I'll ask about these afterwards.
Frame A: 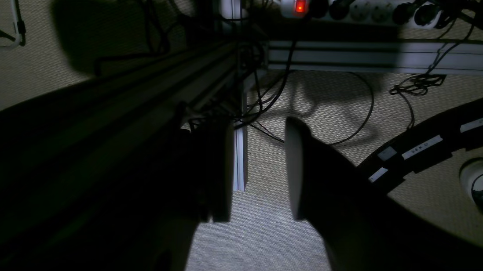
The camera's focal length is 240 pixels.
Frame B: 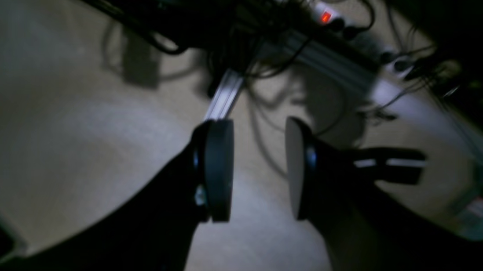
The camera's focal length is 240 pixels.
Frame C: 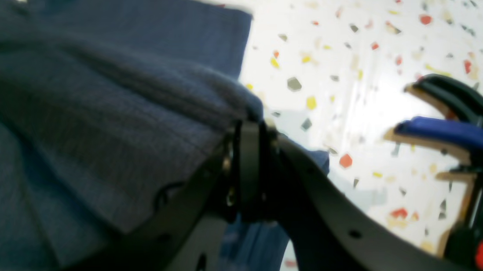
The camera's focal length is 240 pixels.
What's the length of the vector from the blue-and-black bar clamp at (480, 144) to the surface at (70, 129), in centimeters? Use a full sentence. The distance from the blue-and-black bar clamp at (480, 144) to the surface at (70, 129) is 32.9 centimeters.
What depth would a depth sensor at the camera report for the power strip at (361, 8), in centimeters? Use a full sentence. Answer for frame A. In camera coordinates, the power strip at (361, 8) has a depth of 48.2 centimeters.
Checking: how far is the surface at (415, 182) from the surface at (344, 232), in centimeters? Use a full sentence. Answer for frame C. A straight line from the surface at (415, 182) to the surface at (344, 232) would be 20.9 centimeters long.
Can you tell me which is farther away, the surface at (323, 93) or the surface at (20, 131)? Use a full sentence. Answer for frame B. Out of the surface at (323, 93) and the surface at (20, 131), the one further from the camera is the surface at (20, 131).
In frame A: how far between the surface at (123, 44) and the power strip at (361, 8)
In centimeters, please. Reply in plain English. Straight-line distance, the surface at (123, 44) to the power strip at (361, 8): 57.5 centimeters.
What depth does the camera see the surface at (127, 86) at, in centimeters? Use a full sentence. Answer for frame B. In camera coordinates, the surface at (127, 86) has a depth of 32.2 centimeters.
